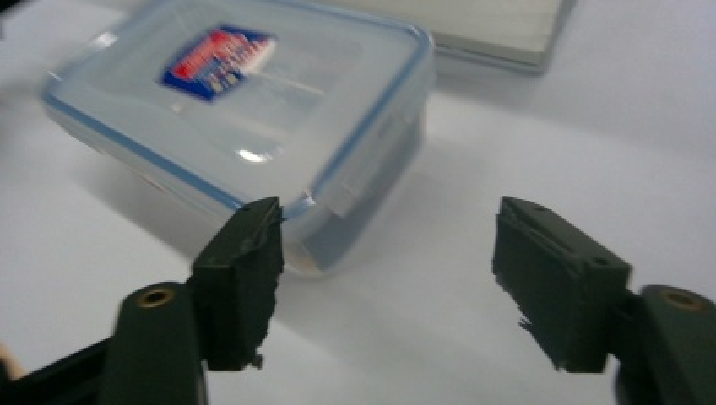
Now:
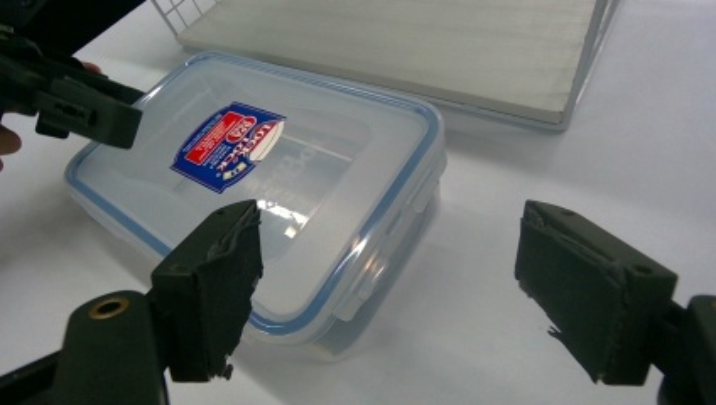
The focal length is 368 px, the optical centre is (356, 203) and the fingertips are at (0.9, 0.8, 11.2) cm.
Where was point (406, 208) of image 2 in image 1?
[396, 116]
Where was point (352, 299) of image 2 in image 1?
[344, 195]
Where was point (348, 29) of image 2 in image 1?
out of view
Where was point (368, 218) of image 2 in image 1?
[361, 120]
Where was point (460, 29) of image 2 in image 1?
out of view
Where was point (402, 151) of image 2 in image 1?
[393, 65]
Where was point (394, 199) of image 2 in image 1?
[386, 106]
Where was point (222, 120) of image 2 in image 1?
[208, 38]
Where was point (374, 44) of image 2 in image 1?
out of view
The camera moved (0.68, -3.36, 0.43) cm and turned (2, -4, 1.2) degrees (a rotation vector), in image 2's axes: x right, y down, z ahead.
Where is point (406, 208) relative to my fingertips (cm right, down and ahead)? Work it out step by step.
Same point in image 1: (396, 116)
Lens distortion: small
Without the rotation = (396, 116) rotated by (-2, 4, -1.2) degrees = (420, 128)
Parallax in y = 128 - 208 = -80 px
Pixels from centre = 128 - 203 = -75 px
Depth = (focal length * move down - pixels from centre * move ahead) / parallax = (368 * (-3.36) - (-75) * 0.43) / (-80) = (-1236.48 - (-32.25)) / (-80) = -1204.23 / (-80) = 15.1 cm
Right of the camera = (x - centre x) * depth / focal length = (406 - 356) * 15.1 / 368 = 2.1 cm
Down from the camera = (y - centre y) * depth / focal length = (208 - 203) * 15.1 / 368 = 0.2 cm
From the fingertips = (right, down, depth) - fingertips = (2.1, 0.2, 15.1) - (0.9, 0.8, 11.2) = (1.2, -0.6, 3.9) cm
Would closing now pinch that exact spot? no
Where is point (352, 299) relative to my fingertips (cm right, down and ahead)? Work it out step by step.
Same point in image 1: (344, 195)
Lens distortion: small
Without the rotation = (344, 195) rotated by (-2, 4, -1.2) degrees = (370, 208)
Parallax in y = 208 - 299 = -91 px
Pixels from centre = 208 - 203 = 5 px
Depth = (focal length * move down - pixels from centre * move ahead) / parallax = (368 * (-3.36) - 5 * 0.43) / (-91) = (-1236.48 - 2.15) / (-91) = -1238.63 / (-91) = 13.6 cm
Right of the camera = (x - centre x) * depth / focal length = (352 - 356) * 13.6 / 368 = -0.1 cm
Down from the camera = (y - centre y) * depth / focal length = (299 - 203) * 13.6 / 368 = 3.5 cm
From the fingertips = (right, down, depth) - fingertips = (-0.1, 3.5, 13.6) - (0.9, 0.8, 11.2) = (-1.0, 2.7, 2.4) cm
Would closing now pinch that exact spot? no
